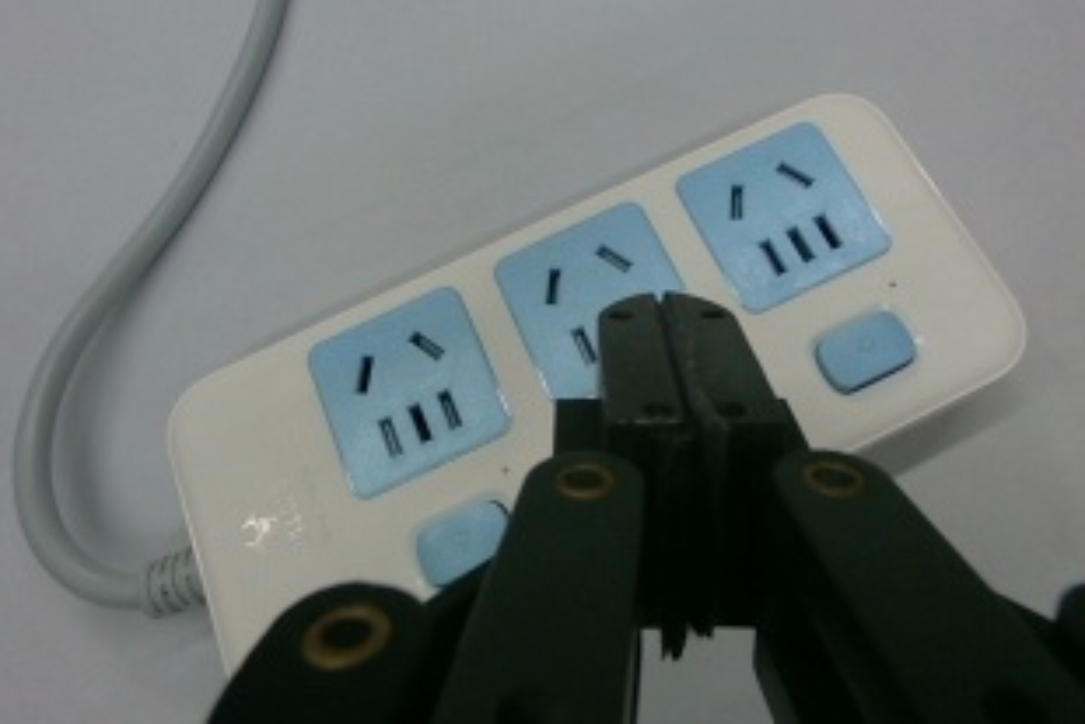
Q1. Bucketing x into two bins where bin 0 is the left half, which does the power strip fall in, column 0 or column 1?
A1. column 0

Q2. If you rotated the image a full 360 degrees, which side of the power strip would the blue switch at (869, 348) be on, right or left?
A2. right

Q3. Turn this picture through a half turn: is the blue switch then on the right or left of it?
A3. left

